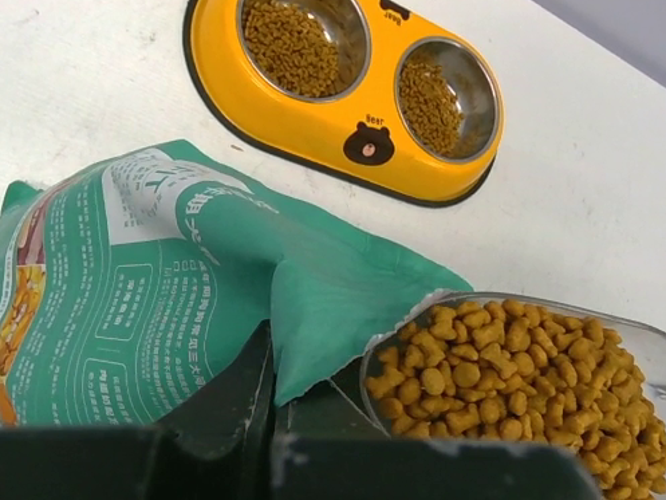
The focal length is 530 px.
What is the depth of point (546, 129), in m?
0.677
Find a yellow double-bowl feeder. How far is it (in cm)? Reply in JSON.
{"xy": [349, 122], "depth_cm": 50.8}
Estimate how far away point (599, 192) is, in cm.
70.8
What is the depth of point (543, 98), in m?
0.680
